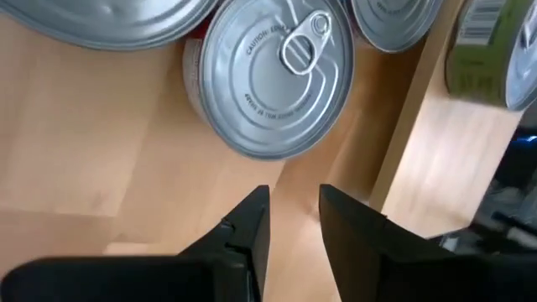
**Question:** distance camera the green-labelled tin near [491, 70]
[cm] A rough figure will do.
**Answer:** 15 centimetres

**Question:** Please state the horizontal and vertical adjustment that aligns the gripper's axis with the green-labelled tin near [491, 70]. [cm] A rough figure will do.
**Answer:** 12 centimetres to the right and 4 centimetres up

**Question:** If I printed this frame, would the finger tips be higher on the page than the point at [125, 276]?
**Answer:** yes

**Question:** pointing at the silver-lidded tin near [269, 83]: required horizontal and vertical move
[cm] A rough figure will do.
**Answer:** 1 centimetre to the left and 4 centimetres up

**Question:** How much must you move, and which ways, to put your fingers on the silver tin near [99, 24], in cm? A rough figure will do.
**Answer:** 6 centimetres to the left, 6 centimetres up and 0 centimetres back

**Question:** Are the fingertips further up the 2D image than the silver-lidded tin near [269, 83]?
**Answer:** no

